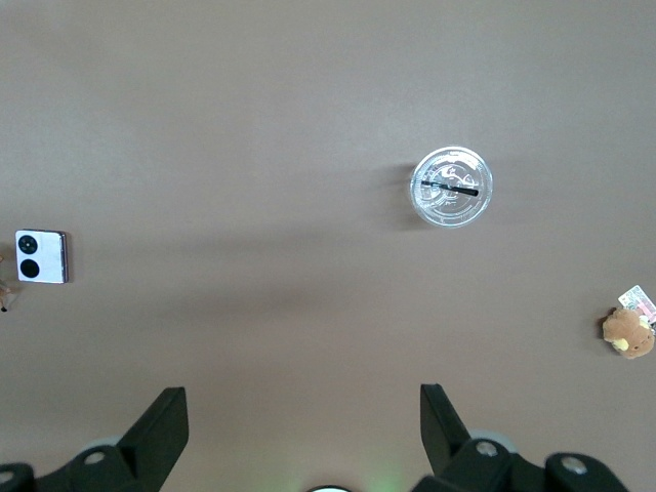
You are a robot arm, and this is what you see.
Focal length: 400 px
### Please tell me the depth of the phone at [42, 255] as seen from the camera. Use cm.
63 cm

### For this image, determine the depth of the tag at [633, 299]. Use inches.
24 in

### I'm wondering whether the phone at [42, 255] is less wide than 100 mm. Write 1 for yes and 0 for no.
1

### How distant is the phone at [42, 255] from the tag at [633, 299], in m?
0.95 m

